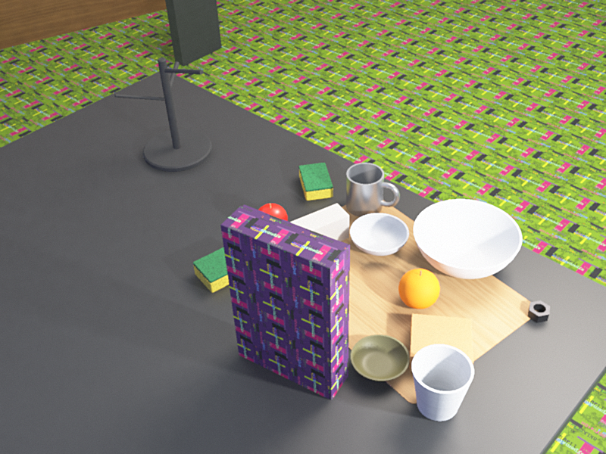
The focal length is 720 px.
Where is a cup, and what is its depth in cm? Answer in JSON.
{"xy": [441, 376], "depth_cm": 108.2}
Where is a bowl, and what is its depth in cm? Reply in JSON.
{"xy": [466, 237], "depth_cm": 134.1}
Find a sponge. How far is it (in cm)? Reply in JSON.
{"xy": [316, 181], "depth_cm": 145.8}
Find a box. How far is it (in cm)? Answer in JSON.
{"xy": [289, 298], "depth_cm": 99.2}
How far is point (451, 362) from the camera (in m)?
1.060
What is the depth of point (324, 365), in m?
1.042
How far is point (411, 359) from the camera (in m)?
1.108
